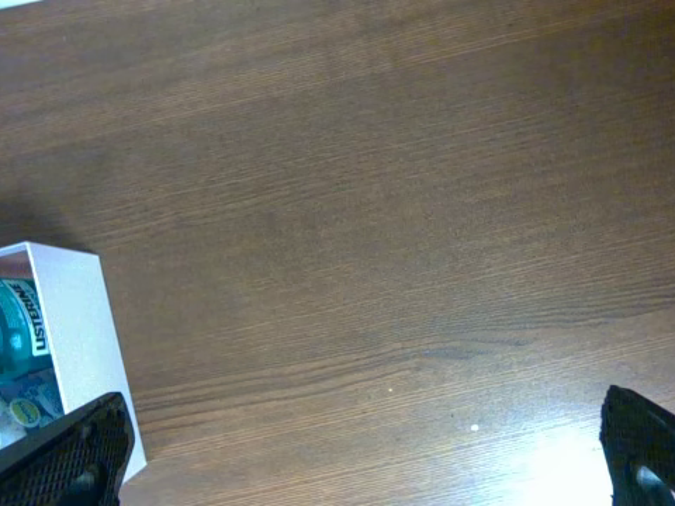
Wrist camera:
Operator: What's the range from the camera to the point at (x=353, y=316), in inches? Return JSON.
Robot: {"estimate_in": 15.9}
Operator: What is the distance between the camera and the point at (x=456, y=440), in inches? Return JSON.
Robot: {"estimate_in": 15.4}
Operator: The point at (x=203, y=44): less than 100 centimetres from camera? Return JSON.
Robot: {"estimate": true}
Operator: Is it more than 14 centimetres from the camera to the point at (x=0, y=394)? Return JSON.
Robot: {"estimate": true}
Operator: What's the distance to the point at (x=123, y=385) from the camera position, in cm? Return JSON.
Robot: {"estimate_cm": 39.5}
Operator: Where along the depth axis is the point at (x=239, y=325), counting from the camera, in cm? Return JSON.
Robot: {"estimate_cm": 40.6}
